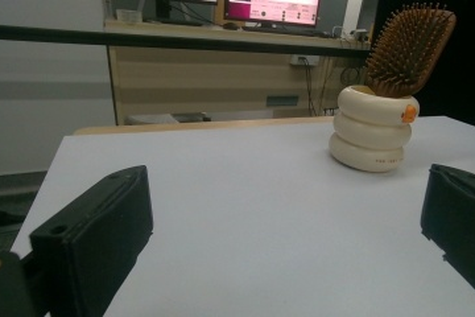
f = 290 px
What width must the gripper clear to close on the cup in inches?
About 3.8 inches
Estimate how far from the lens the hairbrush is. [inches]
About 14.4 inches
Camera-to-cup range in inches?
About 14.1 inches
